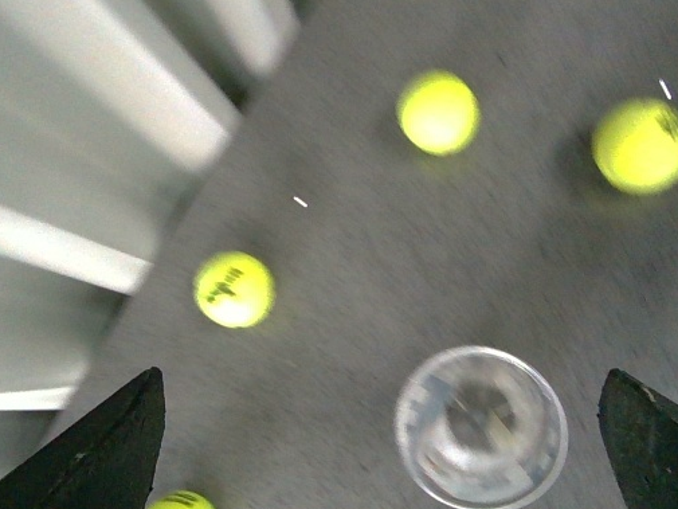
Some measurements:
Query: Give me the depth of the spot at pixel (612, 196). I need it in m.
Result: 0.469 metres
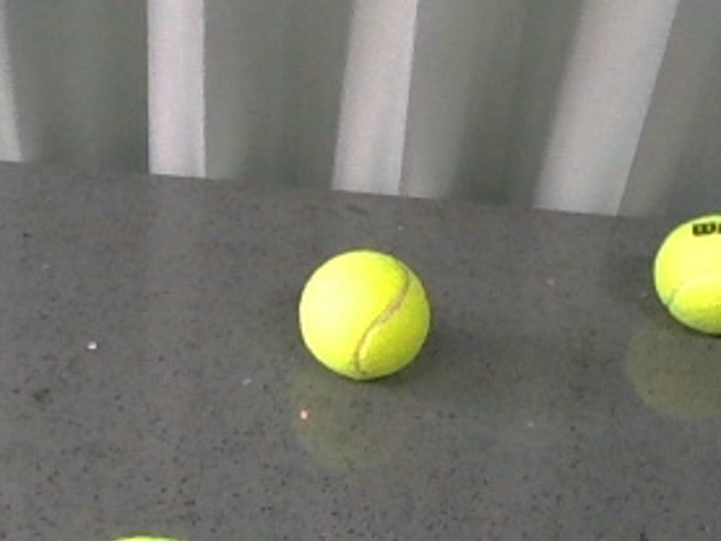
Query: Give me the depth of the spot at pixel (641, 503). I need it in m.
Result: 0.501 metres
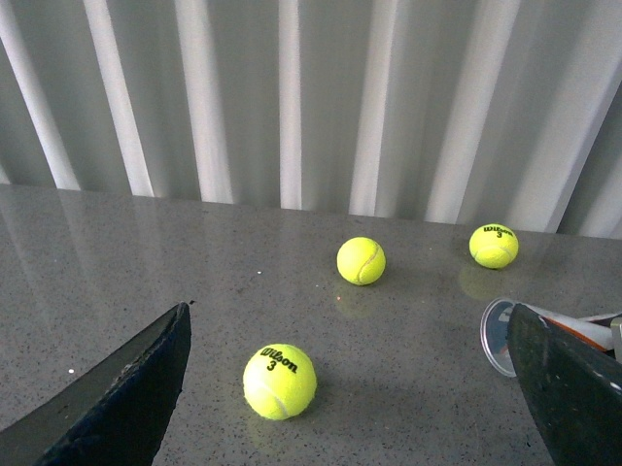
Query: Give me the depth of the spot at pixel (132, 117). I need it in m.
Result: 0.672 metres
